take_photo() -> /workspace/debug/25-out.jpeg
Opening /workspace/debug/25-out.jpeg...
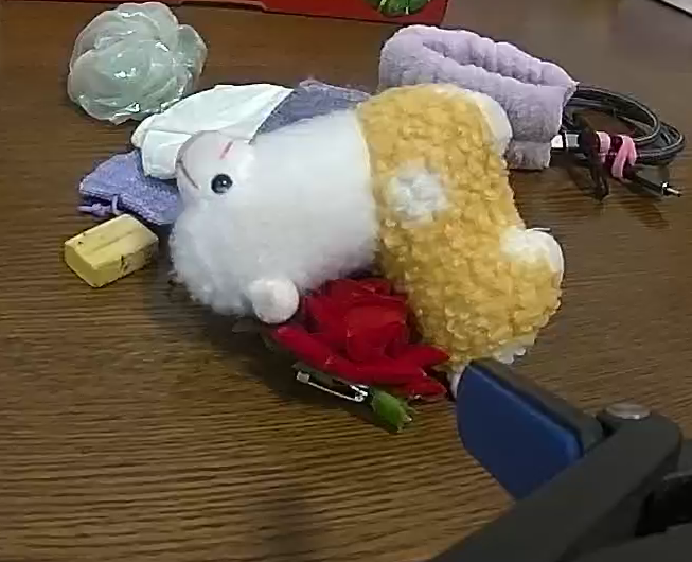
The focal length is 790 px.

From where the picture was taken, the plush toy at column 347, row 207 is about 249 millimetres away.
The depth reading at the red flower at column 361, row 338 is 251 millimetres.
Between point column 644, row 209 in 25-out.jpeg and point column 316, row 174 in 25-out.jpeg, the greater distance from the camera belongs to point column 644, row 209 in 25-out.jpeg.
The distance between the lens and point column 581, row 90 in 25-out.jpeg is 477 millimetres.
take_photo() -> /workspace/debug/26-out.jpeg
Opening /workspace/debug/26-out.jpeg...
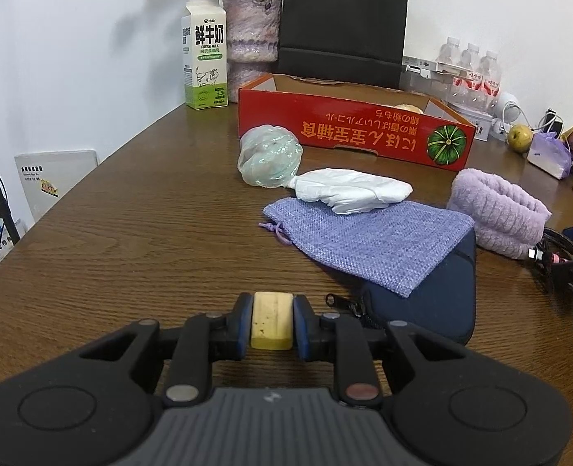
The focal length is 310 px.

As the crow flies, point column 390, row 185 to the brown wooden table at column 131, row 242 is 209 millimetres.
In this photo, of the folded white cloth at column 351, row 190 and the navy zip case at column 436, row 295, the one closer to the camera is the navy zip case.
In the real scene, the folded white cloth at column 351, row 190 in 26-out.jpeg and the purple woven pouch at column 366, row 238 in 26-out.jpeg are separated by 46 millimetres, point to point.
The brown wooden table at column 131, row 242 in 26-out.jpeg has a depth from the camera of 214 millimetres.
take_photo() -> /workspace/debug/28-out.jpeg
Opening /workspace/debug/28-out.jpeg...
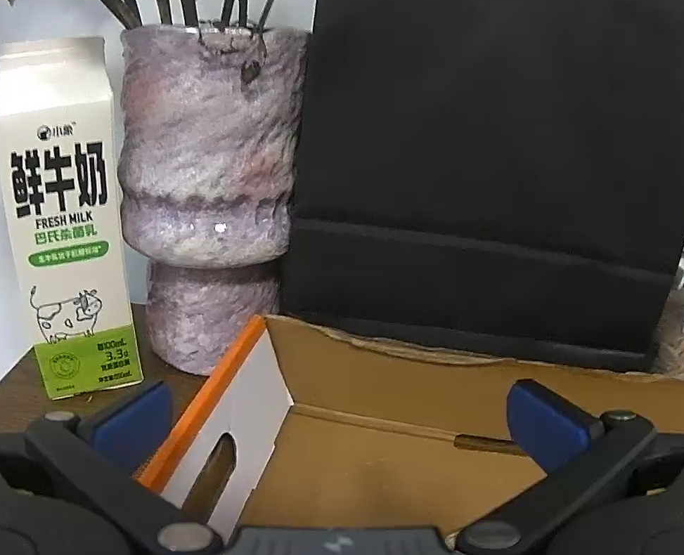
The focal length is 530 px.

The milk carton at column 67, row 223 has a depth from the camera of 279 millimetres.
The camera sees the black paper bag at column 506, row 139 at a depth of 285 millimetres.
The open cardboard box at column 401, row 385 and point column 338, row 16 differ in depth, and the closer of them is point column 338, row 16.
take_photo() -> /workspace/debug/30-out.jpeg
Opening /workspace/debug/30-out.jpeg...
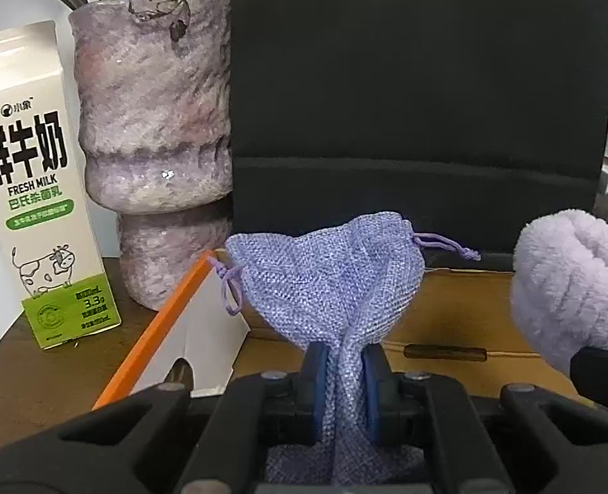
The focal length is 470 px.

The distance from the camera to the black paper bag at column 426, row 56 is 267 millimetres.
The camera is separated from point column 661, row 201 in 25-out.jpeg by 414 millimetres.
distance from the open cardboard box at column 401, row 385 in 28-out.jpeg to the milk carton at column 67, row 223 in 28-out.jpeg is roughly 224 millimetres
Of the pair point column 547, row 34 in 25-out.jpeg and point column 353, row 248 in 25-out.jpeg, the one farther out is point column 547, row 34 in 25-out.jpeg.
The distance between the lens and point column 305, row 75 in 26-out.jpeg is 568 millimetres.
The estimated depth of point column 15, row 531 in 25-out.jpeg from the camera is 205 millimetres.
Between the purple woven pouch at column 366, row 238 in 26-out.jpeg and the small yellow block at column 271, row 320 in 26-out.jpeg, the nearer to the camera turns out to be the small yellow block.
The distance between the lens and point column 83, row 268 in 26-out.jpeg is 185 millimetres.
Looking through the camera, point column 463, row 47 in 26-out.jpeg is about 580 millimetres away.
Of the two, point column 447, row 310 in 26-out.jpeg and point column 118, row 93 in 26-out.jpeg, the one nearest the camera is point column 447, row 310 in 26-out.jpeg.
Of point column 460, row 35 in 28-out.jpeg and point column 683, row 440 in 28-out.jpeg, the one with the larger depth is point column 460, row 35 in 28-out.jpeg.
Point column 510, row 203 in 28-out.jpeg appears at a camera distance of 300 millimetres.
